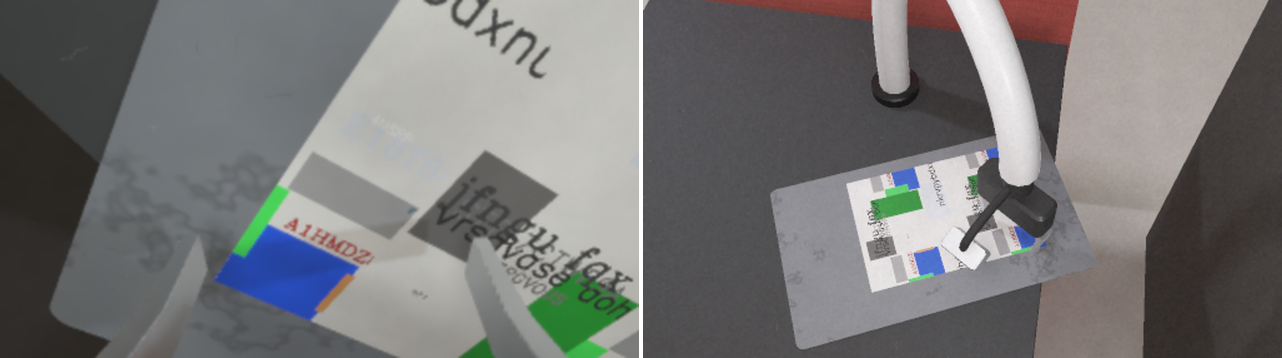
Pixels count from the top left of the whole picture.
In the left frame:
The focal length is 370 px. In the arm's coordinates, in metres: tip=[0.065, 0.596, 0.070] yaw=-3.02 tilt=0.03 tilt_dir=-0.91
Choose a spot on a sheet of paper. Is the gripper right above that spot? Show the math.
Sheet of paper: pixel (592, 86)
Going straight down, the gripper lands at: (336, 228)
Gap right in the picture ≈ 0.079 m
Gap up in the picture ≈ 0.061 m
Picture right, in the arm's axes = (cos(yaw), sin(yaw)) = (cos(-3.02), sin(-3.02)) = (-0.993, -0.121)
Picture up, in the arm's axes = (-sin(yaw), cos(yaw)) = (0.121, -0.993)
Move = gap right × picture right + gap up × picture up = 0.079 × (-0.993, -0.121) + 0.061 × (0.121, -0.993) = (-0.071, -0.070) m
Target = tip + move = (0.065, 0.596) + (-0.071, -0.070) = (-0.006, 0.526) m
Length of the move = √((-0.071)² + (-0.070)²) = 0.100 m
Lined up (within 0.02 m)? 0.100 ≥ 0.02, so no
